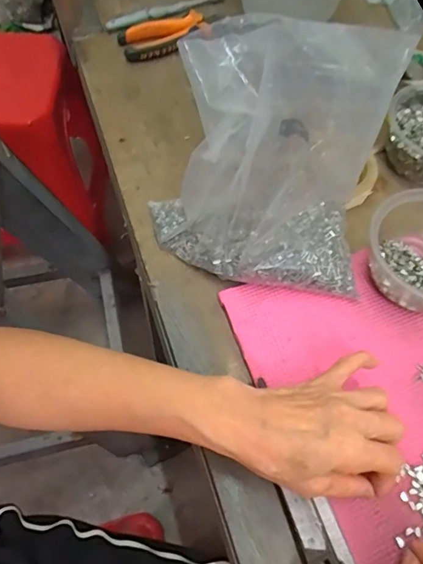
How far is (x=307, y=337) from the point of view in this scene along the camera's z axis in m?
0.42

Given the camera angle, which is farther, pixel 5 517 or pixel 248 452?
pixel 5 517

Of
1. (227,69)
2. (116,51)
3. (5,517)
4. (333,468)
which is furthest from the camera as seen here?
(116,51)

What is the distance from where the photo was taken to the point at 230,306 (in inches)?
16.94

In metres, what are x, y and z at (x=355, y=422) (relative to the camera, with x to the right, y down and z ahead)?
(0.099, 0.096, 0.323)

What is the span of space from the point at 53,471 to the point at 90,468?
79 mm

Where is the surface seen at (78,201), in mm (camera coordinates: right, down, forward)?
(-327, -197, 1137)

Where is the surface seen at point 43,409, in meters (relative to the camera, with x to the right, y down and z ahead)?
(-0.117, 0.089, 0.325)

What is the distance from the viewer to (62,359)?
334 millimetres

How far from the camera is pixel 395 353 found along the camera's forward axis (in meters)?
0.42

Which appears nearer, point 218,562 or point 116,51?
point 218,562

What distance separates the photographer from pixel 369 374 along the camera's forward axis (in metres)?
0.41

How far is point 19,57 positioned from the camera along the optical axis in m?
1.04

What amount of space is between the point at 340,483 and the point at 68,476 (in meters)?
0.83

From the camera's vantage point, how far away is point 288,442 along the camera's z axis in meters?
0.31

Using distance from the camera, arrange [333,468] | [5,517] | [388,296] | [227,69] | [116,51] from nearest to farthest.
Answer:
[333,468]
[227,69]
[388,296]
[5,517]
[116,51]

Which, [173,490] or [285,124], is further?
[173,490]

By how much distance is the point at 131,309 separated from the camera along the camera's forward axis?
1.12 meters

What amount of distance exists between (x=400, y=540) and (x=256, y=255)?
249mm

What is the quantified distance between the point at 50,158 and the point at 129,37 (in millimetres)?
474

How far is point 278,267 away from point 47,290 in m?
0.89

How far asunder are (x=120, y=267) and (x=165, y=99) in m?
0.62

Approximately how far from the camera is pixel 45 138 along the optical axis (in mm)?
942
